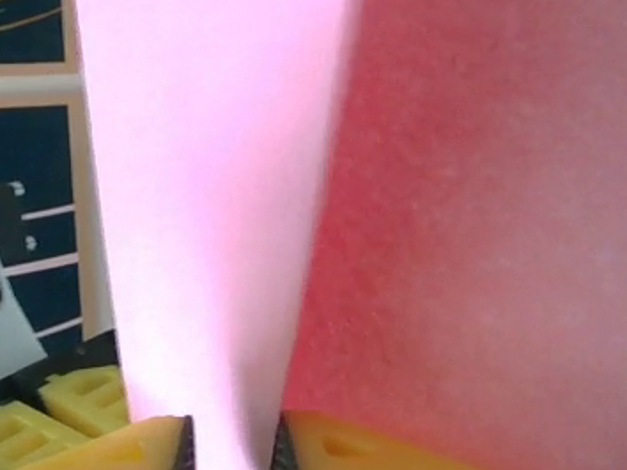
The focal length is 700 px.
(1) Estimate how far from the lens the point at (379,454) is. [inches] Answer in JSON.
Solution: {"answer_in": 3.1}
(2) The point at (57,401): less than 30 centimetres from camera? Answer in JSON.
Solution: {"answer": true}
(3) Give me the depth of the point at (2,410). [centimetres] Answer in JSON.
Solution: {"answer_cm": 16.9}
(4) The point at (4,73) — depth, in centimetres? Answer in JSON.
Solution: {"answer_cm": 64.3}
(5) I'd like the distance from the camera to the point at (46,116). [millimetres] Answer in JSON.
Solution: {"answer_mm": 668}
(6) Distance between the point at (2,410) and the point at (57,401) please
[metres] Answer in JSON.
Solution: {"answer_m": 0.014}
